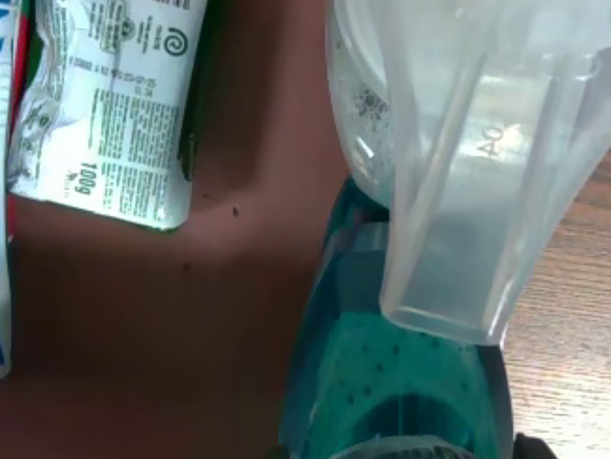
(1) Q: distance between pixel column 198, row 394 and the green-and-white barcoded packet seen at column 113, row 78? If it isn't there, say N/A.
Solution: Around 12.1 cm.
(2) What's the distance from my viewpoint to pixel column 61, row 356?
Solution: Around 24.1 cm.
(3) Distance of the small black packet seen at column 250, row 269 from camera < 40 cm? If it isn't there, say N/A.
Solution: N/A
